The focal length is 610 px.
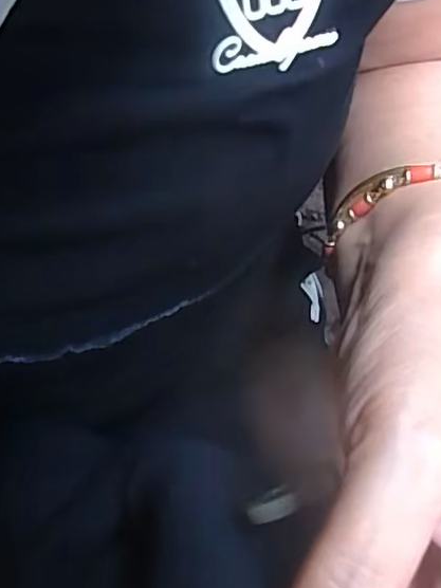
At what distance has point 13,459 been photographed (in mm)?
260

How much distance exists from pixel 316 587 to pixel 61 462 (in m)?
0.171

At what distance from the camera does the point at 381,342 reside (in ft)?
0.490

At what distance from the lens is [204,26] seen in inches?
6.72

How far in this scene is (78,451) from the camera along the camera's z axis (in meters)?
0.274

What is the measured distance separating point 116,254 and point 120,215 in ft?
0.070

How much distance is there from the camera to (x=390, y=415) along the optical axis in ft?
0.428

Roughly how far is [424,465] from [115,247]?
4.74 inches

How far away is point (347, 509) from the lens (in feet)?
0.415

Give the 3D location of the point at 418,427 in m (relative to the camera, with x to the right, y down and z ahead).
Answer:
(0.040, 0.028, 0.126)

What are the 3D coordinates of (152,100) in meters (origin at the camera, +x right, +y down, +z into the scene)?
(-0.019, -0.054, 0.174)

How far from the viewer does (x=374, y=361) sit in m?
0.146

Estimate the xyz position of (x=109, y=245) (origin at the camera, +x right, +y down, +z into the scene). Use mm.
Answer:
(-37, -15, 202)

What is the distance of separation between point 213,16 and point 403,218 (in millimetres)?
87

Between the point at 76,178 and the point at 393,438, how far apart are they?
0.113m

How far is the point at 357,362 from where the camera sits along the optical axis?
0.493 feet

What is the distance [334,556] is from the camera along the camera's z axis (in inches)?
4.88
